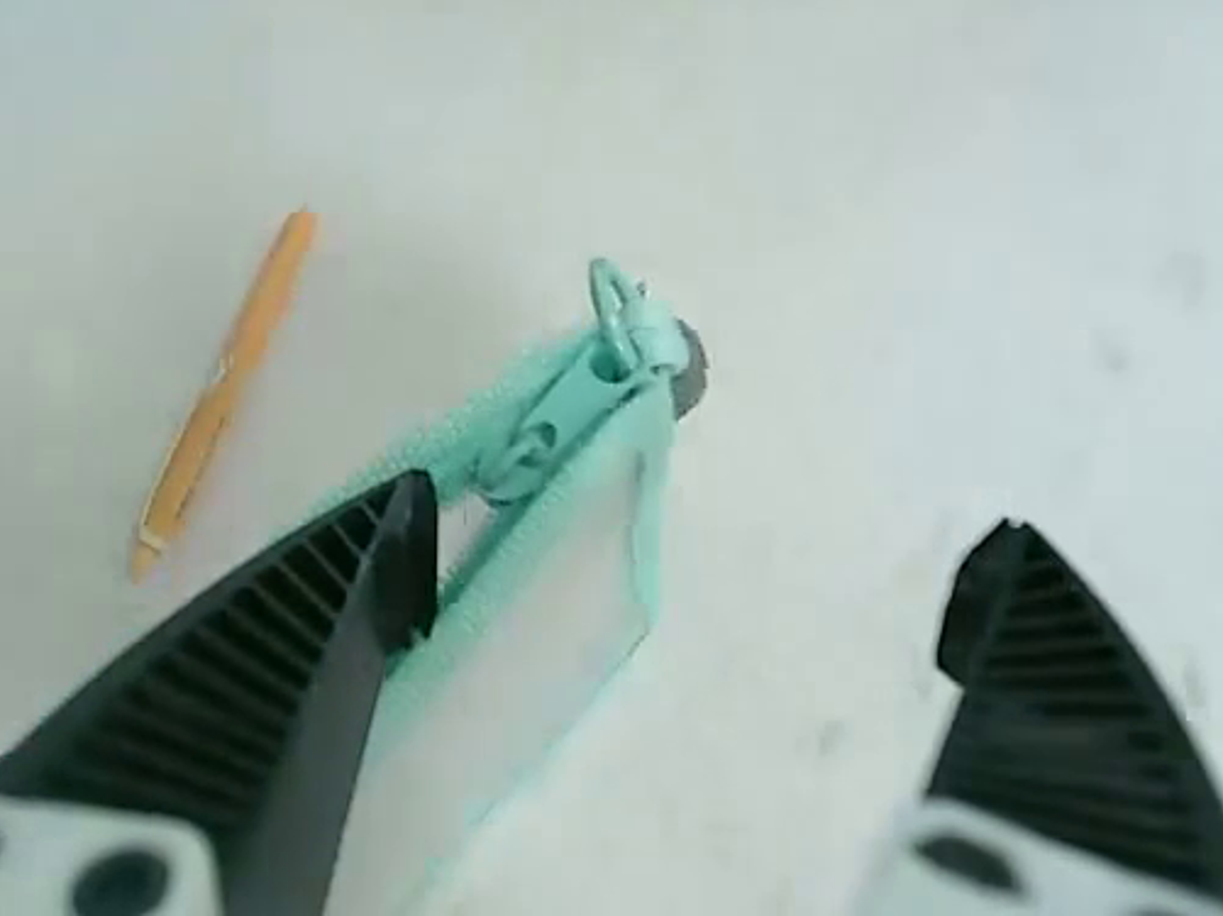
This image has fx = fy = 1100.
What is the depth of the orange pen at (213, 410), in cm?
37.2
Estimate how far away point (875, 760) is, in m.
0.314
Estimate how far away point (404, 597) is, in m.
0.130
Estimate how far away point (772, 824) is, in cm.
31.2
